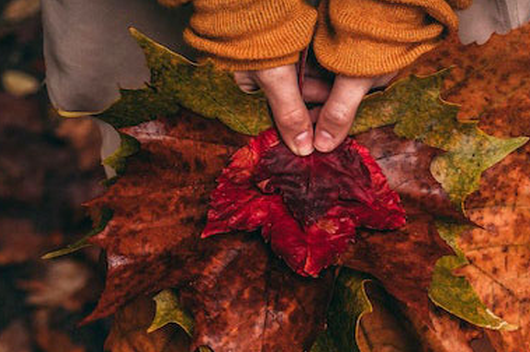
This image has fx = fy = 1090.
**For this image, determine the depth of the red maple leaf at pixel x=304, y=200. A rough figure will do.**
Around 27 inches.

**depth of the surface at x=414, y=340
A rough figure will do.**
Around 28 inches.

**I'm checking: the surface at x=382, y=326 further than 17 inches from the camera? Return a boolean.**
True

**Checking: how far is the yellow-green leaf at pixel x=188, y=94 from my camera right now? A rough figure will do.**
Around 26 inches.

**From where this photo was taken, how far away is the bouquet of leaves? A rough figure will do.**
Around 27 inches.

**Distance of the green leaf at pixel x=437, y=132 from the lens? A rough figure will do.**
Around 27 inches.

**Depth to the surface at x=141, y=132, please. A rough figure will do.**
Around 26 inches.

